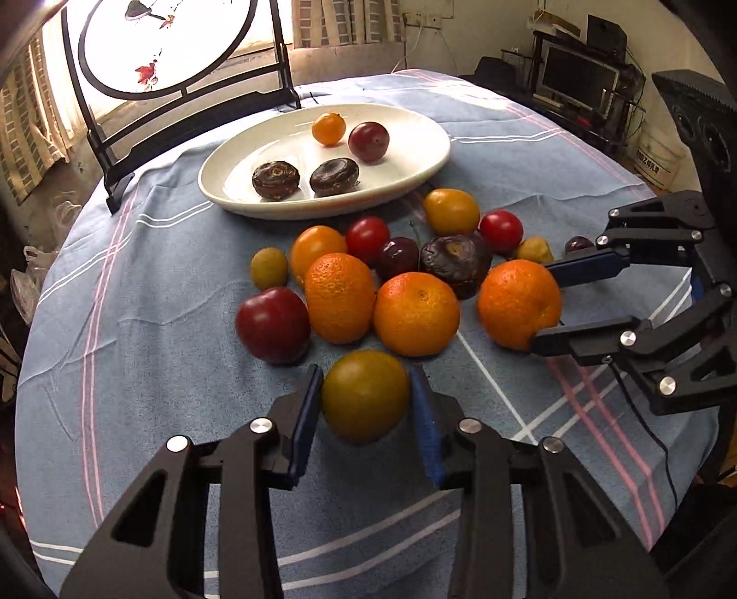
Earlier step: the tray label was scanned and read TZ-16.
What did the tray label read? The tray label read TZ-16.
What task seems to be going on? A gripper seems to be picking up round produce from the table, perhaps to put it on the plate.
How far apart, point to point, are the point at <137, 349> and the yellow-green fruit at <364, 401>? 0.161m
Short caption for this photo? Robot grippers handling fruit on a table
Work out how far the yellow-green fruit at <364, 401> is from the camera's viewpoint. 0.101m
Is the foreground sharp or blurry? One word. Sharp
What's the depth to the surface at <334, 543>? 0.088m
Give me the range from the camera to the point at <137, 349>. 0.146m
